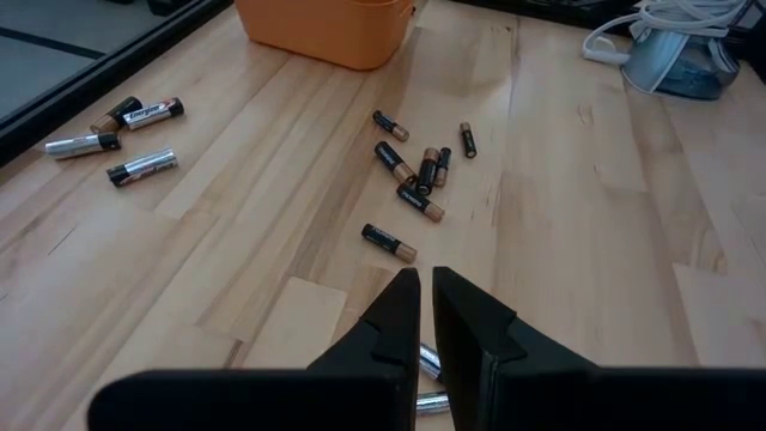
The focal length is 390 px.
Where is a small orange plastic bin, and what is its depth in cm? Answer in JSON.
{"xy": [347, 31], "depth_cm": 39.8}
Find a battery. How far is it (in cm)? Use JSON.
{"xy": [158, 162], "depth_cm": 30.9}
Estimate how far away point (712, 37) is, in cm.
43.1
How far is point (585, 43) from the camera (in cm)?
51.1
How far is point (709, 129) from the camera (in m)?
0.429
